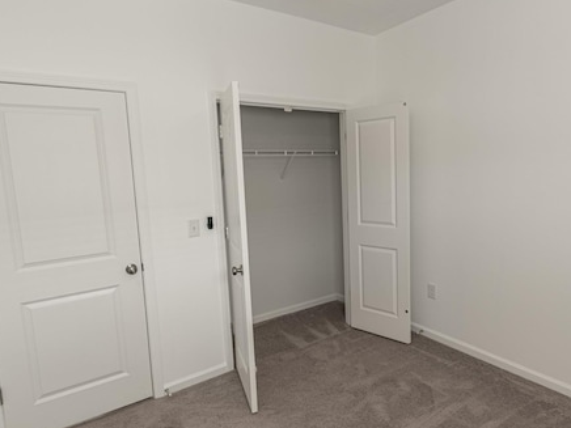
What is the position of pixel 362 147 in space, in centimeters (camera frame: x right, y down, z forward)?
(68, -58, 310)

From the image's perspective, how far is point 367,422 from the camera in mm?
2147

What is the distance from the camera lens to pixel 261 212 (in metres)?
3.73

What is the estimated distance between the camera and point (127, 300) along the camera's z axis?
2.47 meters

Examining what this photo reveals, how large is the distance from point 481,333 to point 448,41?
2260mm

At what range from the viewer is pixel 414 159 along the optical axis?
3001 millimetres

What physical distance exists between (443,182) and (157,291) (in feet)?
7.39

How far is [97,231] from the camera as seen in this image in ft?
7.69

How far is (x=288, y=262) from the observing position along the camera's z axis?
3906mm

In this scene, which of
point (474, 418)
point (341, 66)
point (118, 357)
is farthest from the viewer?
point (341, 66)

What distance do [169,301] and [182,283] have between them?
0.47 ft

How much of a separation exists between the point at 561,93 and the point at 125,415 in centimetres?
336

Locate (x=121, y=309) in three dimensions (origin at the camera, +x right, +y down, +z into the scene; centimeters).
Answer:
(-102, 60, 247)

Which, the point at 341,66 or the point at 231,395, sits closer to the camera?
the point at 231,395

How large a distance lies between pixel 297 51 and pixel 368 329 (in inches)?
98.0

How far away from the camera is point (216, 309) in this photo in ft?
9.07

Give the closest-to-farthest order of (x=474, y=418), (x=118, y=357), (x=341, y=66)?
(x=474, y=418) → (x=118, y=357) → (x=341, y=66)

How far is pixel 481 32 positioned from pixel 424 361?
2.46 metres

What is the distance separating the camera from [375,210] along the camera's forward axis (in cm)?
308

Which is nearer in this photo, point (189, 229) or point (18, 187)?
point (18, 187)

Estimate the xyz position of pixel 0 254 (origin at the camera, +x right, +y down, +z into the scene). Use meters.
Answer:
(-1.51, 0.21, 2.15)

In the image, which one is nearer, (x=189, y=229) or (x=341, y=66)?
(x=189, y=229)

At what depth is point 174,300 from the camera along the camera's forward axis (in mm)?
2612
